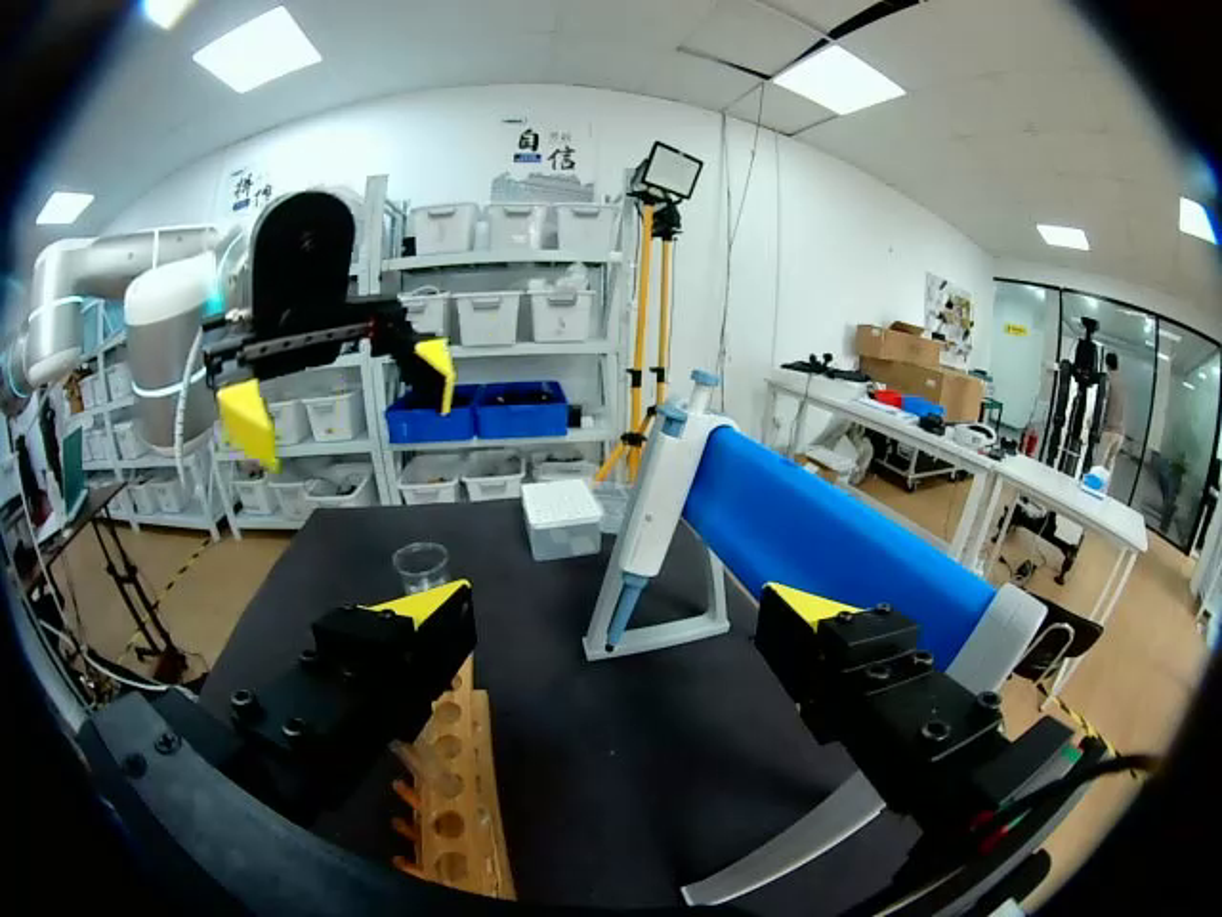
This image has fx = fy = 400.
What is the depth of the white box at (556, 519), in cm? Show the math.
Physical size ≈ 10.7 cm
Edges: (527, 523), (602, 513)
Size in pixels = √((602 − 527)² + (523 − 513)²) = 76 px
Distance from the camera = focal length × physical size / size in pixels = 400 × 10.7 / 76 = 56.3 cm
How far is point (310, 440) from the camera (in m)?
1.601
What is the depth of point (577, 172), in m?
1.959
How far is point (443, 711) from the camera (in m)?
0.221
